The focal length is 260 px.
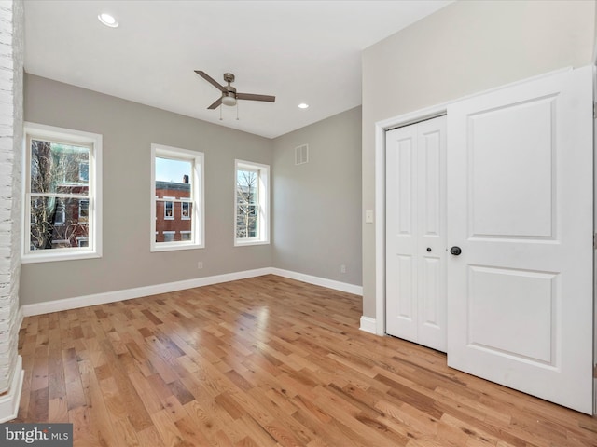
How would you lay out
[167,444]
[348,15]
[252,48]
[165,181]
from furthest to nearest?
1. [165,181]
2. [252,48]
3. [348,15]
4. [167,444]

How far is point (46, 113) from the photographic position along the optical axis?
3.39 m

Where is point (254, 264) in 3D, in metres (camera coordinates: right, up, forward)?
(-0.96, -0.88, 5.61)

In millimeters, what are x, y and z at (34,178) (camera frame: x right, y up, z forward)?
(-3499, 599, 3416)

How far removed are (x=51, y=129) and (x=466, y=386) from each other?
5353 mm

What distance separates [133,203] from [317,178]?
314 cm

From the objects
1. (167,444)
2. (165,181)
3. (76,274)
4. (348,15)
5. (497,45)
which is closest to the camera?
(167,444)

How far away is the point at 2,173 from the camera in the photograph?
5.14 feet

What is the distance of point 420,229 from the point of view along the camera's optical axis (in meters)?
2.51

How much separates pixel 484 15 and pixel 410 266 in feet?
7.14

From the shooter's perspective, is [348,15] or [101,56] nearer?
[348,15]

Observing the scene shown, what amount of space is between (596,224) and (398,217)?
4.38ft

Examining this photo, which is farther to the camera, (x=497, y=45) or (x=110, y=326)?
(x=110, y=326)

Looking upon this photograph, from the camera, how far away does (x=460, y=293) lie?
212 cm

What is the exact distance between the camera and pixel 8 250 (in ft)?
5.26

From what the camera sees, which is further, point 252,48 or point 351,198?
point 351,198

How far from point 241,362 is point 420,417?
1391mm

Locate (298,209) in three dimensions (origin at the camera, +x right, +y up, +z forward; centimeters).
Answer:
(-1, 30, 533)

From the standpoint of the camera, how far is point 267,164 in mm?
5824

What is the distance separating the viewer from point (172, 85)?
11.8 ft

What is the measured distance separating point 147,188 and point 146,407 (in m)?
3.42

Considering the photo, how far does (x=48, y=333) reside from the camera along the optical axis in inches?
109

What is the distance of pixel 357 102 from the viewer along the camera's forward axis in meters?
4.14
